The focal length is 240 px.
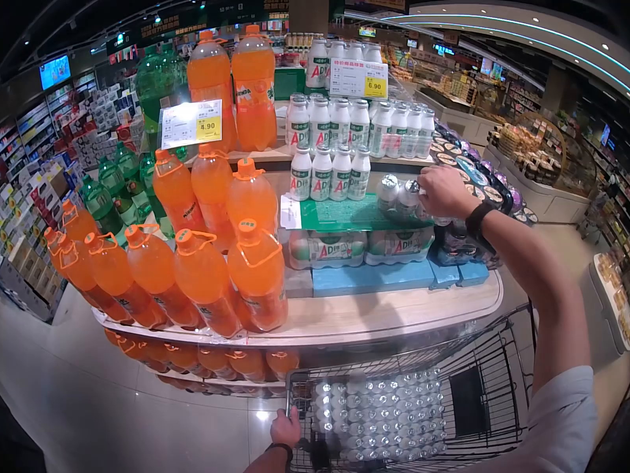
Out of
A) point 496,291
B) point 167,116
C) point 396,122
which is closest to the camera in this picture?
point 167,116

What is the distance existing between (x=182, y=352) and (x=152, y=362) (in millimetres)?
288

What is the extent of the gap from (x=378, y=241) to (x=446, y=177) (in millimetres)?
275

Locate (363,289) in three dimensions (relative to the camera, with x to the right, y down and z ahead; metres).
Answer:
(0.128, 0.141, 0.630)

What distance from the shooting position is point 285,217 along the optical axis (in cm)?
57.0

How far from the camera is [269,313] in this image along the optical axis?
0.507 meters

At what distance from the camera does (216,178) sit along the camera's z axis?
492 mm

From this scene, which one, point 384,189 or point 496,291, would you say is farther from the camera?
point 496,291

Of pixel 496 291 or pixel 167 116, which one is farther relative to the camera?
pixel 496 291

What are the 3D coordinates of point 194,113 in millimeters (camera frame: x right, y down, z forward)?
(-262, -270, 435)

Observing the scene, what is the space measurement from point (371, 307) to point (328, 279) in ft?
0.462

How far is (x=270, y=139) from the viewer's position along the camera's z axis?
58.2cm

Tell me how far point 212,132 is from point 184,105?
0.104 m

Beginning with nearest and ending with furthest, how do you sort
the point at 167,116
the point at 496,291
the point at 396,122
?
the point at 167,116 < the point at 396,122 < the point at 496,291

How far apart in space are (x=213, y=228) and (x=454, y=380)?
0.990 metres

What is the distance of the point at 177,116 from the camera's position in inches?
16.88

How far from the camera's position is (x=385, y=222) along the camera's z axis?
0.570 m

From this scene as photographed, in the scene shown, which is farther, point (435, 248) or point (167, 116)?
point (435, 248)

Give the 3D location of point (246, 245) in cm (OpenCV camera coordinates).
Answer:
(-10.7, 1.5, 37.2)

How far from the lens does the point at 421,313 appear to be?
0.602 meters

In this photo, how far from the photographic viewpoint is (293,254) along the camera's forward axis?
61.0cm

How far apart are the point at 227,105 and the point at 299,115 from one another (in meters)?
0.174

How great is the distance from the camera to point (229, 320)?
0.492 metres
